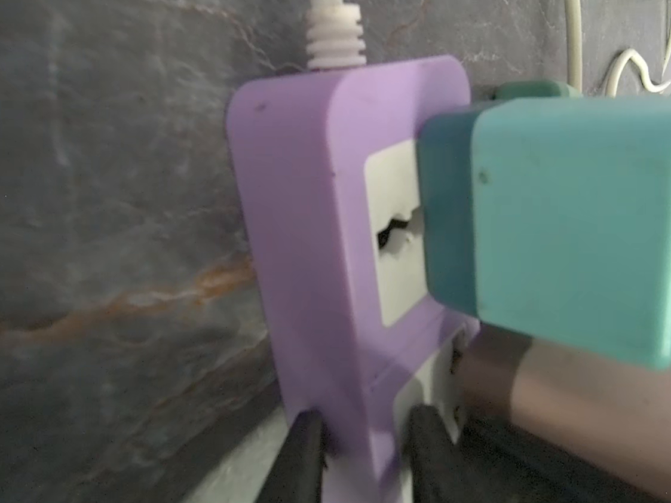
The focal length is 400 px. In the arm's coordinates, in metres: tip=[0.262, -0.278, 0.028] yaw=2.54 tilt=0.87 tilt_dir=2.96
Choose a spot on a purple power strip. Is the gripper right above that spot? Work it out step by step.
Purple power strip: at (309, 223)
Spot straight below the gripper: (352, 436)
Error right in the image: about -0.014 m
Error up in the image: about 0.050 m
Image right, in the arm's axes = (cos(yaw), sin(yaw)) = (cos(2.54), sin(2.54)) = (-0.824, 0.566)
Image up, in the arm's axes = (-sin(yaw), cos(yaw)) = (-0.566, -0.824)
Move = error right * image right + error up * image up = -0.014 * (-0.824, 0.566) + 0.050 * (-0.566, -0.824) = (-0.017, -0.049) m
New position = tip + move = (0.262, -0.278) + (-0.017, -0.049) = (0.245, -0.327) m
Distance to move = sqrt((-0.017)^2 + (-0.049)^2) = 0.052 m
Lined up (within 0.02 m)? 0.052 >= 0.02, so no
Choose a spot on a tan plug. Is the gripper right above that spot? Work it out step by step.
Tan plug: at (600, 410)
Spot straight below the gripper: (352, 436)
Error right in the image: about 0.019 m
Error up in the image: about 0.017 m
Image right, in the arm's axes = (cos(yaw), sin(yaw)) = (cos(2.54), sin(2.54)) = (-0.824, 0.566)
Image up, in the arm's axes = (-sin(yaw), cos(yaw)) = (-0.566, -0.824)
Move = error right * image right + error up * image up = 0.019 * (-0.824, 0.566) + 0.017 * (-0.566, -0.824) = (-0.025, -0.003) m
New position = tip + move = (0.262, -0.278) + (-0.025, -0.003) = (0.237, -0.281) m
Distance to move = sqrt((-0.025)^2 + (-0.003)^2) = 0.025 m
Lined up (within 0.02 m)? 0.025 >= 0.02, so no
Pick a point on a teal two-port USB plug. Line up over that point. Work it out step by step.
Teal two-port USB plug: at (576, 223)
Spot straight below the gripper: (352, 436)
Error right in the image: about 0.008 m
Error up in the image: about 0.052 m
Image right, in the arm's axes = (cos(yaw), sin(yaw)) = (cos(2.54), sin(2.54)) = (-0.824, 0.566)
Image up, in the arm's axes = (-sin(yaw), cos(yaw)) = (-0.566, -0.824)
Move = error right * image right + error up * image up = 0.008 * (-0.824, 0.566) + 0.052 * (-0.566, -0.824) = (-0.036, -0.038) m
New position = tip + move = (0.262, -0.278) + (-0.036, -0.038) = (0.226, -0.316) m
Distance to move = sqrt((-0.036)^2 + (-0.038)^2) = 0.052 m
Already lined up (within 0.02 m)? 0.052 >= 0.02, so no
